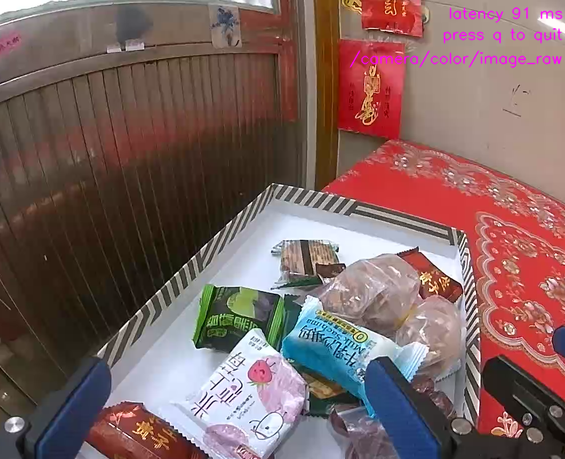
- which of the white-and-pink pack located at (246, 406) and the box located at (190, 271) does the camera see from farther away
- The box.
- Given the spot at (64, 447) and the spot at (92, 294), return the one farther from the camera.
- The spot at (92, 294).
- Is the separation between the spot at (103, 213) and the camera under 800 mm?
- Yes.
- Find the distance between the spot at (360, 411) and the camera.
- ~136 mm.
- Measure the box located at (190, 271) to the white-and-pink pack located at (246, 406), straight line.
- ~122 mm.
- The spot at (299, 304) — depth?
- ~221 mm.
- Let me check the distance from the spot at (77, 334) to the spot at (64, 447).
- ~410 mm.
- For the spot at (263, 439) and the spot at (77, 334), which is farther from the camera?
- The spot at (77, 334).
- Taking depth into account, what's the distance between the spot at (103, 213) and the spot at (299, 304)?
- ~309 mm.
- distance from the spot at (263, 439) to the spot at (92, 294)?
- ~372 mm.
